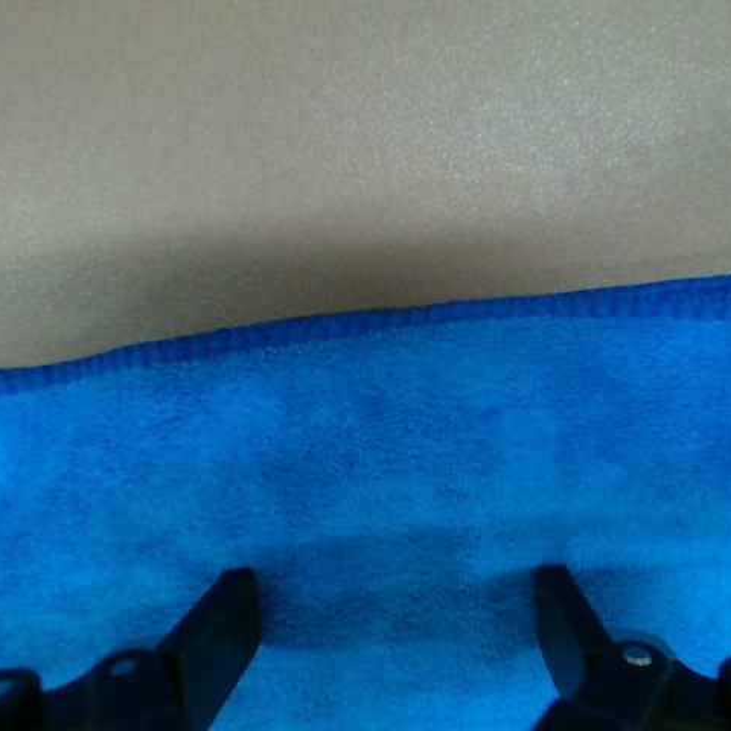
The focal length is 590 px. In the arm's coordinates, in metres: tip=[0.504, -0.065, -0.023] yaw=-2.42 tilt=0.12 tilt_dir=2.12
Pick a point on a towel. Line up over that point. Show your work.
Towel: at (477, 459)
Where the gripper would land: (397, 582)
Offset right in the picture ~ 0.021 m
Offset up in the picture ~ 0.043 m
Picture right, in the arm's axes = (cos(yaw), sin(yaw)) = (cos(-2.42), sin(-2.42)) = (-0.751, -0.661)
Picture up, in the arm's axes = (-sin(yaw), cos(yaw)) = (0.661, -0.751)
Move = offset right * picture right + offset up * picture up = 0.021 * (-0.751, -0.661) + 0.043 * (0.661, -0.751) = (0.013, -0.046) m
Goal = tip + move = (0.504, -0.065) + (0.013, -0.046) = (0.517, -0.111) m
Length of the move = sqrt(0.013**2 + (-0.046)**2) = 0.048 m
Lined up before moving (within 0.02 m)? 0.048 >= 0.02, so no
